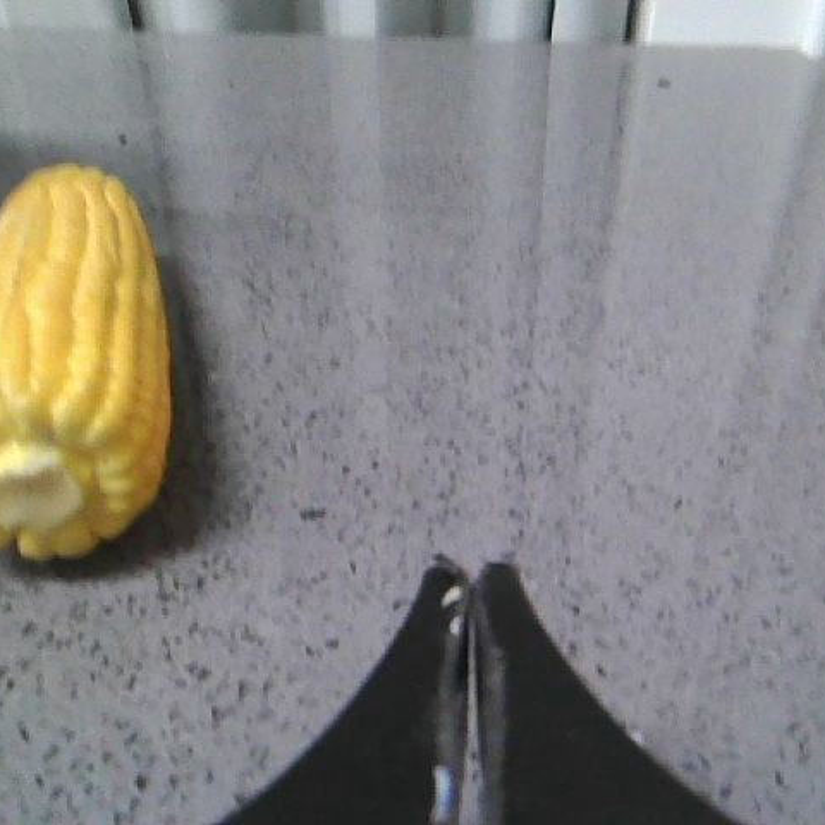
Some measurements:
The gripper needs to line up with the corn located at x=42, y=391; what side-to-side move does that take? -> Left 84 millimetres.
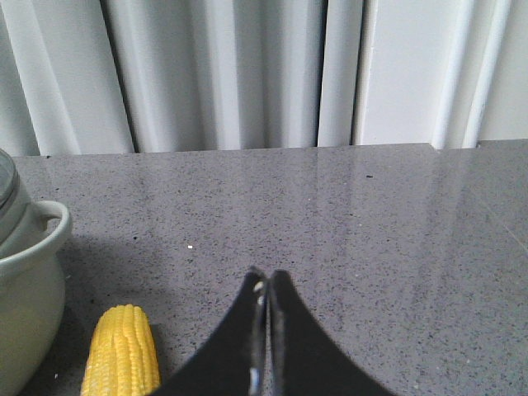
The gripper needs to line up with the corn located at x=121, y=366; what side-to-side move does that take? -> Left 91 millimetres.
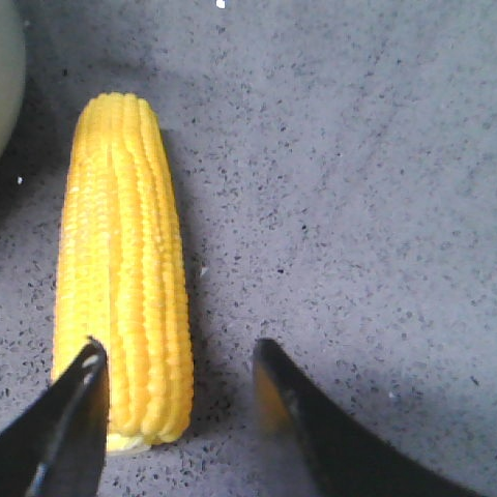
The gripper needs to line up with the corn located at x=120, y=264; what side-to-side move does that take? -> Left 22 millimetres.
